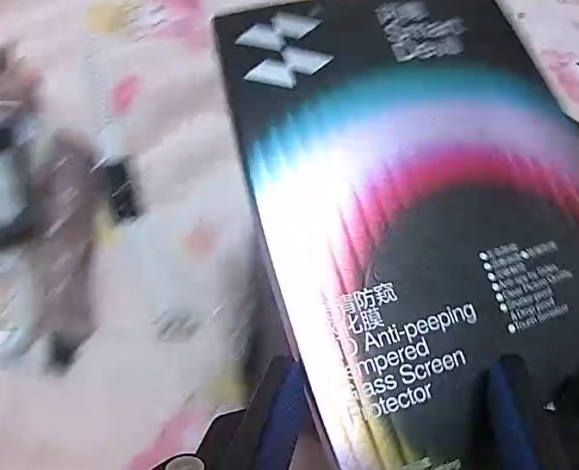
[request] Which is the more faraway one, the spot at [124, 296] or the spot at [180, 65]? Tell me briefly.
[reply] The spot at [180, 65] lies farther out.
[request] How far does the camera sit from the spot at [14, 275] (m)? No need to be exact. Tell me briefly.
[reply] I'd say 0.25 meters.
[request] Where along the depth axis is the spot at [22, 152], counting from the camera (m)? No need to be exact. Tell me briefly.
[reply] 0.28 meters.
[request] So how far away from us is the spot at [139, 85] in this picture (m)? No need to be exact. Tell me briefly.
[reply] It's roughly 0.36 meters from the lens.
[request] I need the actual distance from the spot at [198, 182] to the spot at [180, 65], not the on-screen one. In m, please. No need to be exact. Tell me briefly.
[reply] Just about 0.10 meters.
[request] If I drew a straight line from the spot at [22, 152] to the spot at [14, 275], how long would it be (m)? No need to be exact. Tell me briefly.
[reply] Best guess: 0.07 meters.
